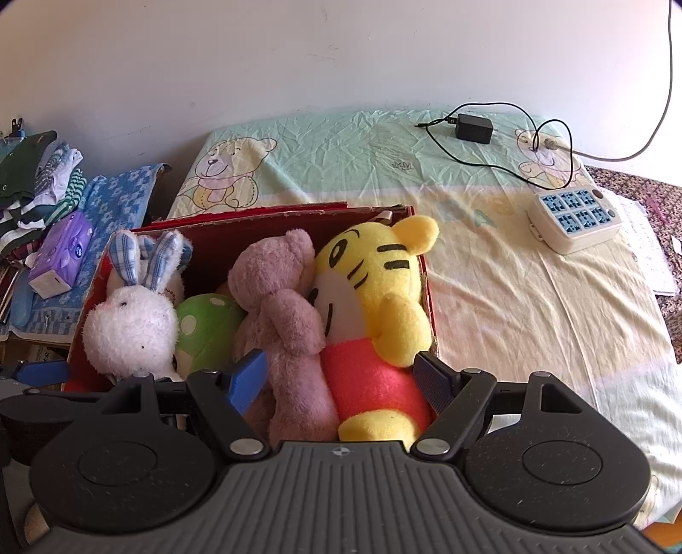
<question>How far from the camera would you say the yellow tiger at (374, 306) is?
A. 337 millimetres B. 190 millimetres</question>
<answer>B. 190 millimetres</answer>
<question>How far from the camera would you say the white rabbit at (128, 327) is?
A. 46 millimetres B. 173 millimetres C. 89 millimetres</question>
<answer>B. 173 millimetres</answer>
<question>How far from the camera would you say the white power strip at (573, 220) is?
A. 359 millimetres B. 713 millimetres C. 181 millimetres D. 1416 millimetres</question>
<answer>A. 359 millimetres</answer>
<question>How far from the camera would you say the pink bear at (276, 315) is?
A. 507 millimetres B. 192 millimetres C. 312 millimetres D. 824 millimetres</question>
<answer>B. 192 millimetres</answer>
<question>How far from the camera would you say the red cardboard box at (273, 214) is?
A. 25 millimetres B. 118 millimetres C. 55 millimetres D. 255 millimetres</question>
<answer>D. 255 millimetres</answer>
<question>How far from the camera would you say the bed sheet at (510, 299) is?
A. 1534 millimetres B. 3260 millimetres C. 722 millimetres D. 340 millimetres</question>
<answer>D. 340 millimetres</answer>
